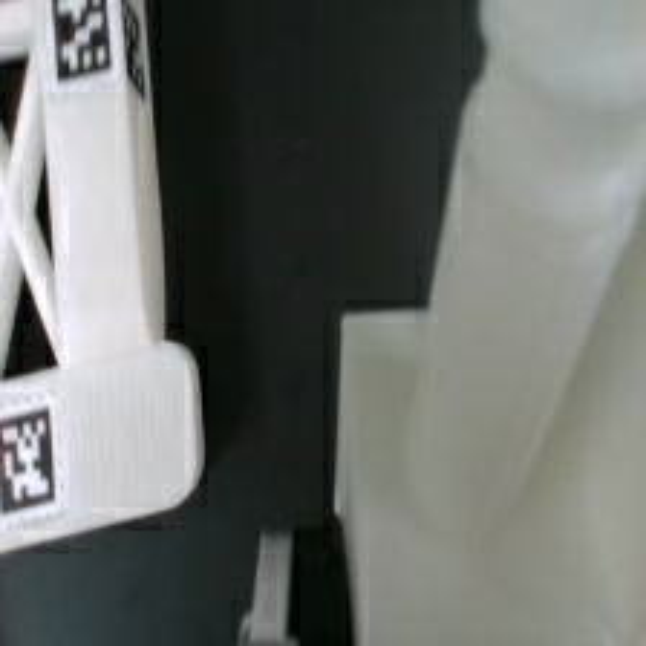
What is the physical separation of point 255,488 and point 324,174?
0.267 ft

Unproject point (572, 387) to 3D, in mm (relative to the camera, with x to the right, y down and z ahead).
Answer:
(58, 9, 109)

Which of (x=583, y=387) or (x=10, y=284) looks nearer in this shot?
(x=583, y=387)

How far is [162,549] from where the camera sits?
19.0 cm

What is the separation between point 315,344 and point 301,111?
0.058 meters

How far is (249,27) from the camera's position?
0.199 meters

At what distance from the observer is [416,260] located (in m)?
0.198

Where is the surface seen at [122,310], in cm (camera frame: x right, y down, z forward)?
(-7.5, -0.2, 16.6)

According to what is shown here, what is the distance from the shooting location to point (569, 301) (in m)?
0.108

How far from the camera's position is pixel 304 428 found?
19.4 centimetres

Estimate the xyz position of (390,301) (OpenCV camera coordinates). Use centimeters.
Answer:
(2.7, -0.4, 19.7)

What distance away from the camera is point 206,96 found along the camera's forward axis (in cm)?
19.7

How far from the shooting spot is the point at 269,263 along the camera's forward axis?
0.196 meters

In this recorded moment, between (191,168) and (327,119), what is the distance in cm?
6.0

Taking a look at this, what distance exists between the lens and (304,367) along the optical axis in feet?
0.639

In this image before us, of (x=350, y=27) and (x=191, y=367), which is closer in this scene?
(x=191, y=367)

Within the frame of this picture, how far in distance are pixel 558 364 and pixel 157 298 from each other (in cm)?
14.2

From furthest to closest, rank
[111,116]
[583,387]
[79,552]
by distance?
[79,552] > [111,116] > [583,387]

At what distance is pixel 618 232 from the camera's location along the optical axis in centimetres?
10.8

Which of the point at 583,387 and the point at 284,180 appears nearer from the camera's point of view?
the point at 583,387

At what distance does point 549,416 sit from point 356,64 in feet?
0.412

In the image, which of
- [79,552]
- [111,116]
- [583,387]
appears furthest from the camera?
[79,552]

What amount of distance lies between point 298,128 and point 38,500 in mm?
130
